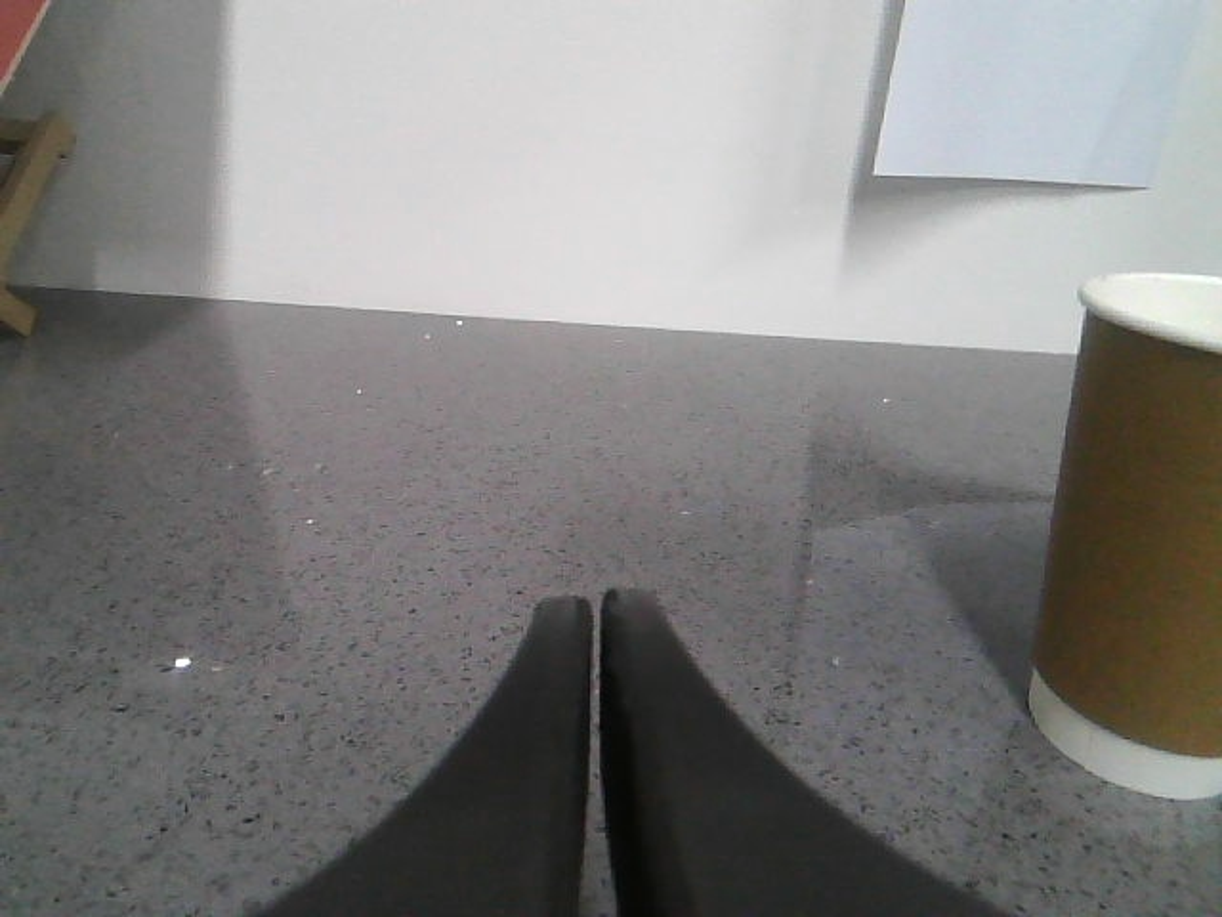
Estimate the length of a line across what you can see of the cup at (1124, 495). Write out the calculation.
Actual span ≈ 15.0 cm
Edge pixels: (1124, 274), (1124, 786)
Span in the image = 786 - 274 = 512 px
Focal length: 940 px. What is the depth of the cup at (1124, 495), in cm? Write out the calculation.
Distance from the camera = focal length × actual span / span in the image = 940 × 15.0 / 512 = 27.5 cm
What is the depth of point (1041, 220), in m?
0.61
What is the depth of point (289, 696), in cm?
27.9
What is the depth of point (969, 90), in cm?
56.5
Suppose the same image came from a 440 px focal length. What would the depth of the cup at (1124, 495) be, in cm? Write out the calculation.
Distance from the camera = focal length × actual span / span in the image = 440 × 15.0 / 512 = 12.9 cm
